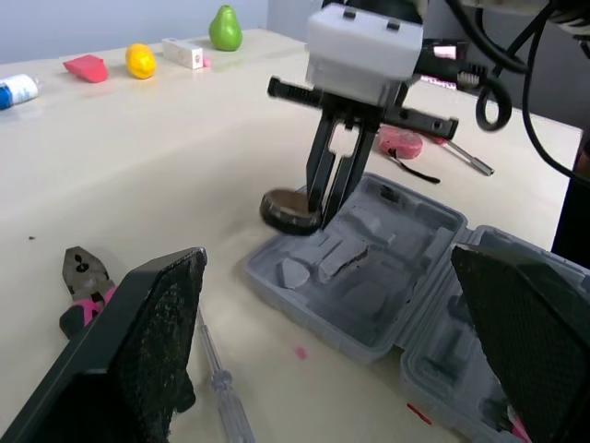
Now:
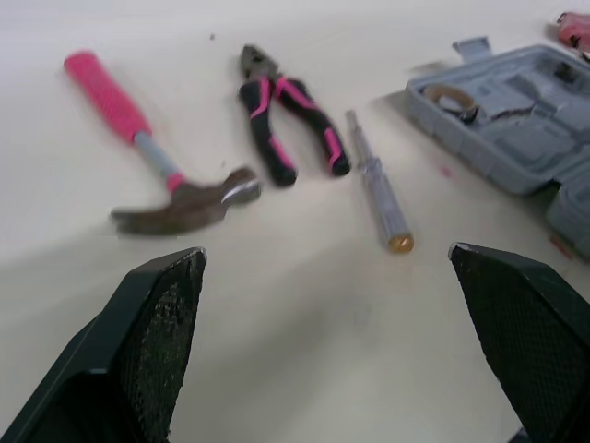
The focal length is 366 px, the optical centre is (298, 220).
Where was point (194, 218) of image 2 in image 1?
out of view
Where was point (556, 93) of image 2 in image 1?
[384, 226]
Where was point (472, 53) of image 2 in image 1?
hidden
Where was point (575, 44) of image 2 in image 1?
[394, 154]
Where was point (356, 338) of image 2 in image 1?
out of view
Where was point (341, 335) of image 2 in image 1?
out of view
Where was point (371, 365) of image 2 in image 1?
out of view
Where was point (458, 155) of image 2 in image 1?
[308, 330]
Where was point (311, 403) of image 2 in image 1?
out of view
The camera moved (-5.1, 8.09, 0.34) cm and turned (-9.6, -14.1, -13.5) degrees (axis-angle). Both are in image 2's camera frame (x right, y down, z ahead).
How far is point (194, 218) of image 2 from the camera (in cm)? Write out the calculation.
Same point in image 1: out of view, so can't triangulate
Estimated depth ≈ 17.0 cm
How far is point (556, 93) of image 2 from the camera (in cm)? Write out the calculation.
Same point in image 1: (384, 226)
Lens distortion: small
Without the rotation = (384, 226) rotated by (9.6, 14.1, 13.5) degrees = (491, 196)
Disparity in y = 196 − 93 = 103 px
Pixels from centre = 196 − 220 = -24 px
Depth = (focal length × move down − pixels from centre × move ahead) / disparity = (366 × 8.09 − (-24) × 0.34) / 103 = (2960.94 − (-8.16)) / 103 = 2969.1 / 103 = 28.8 cm
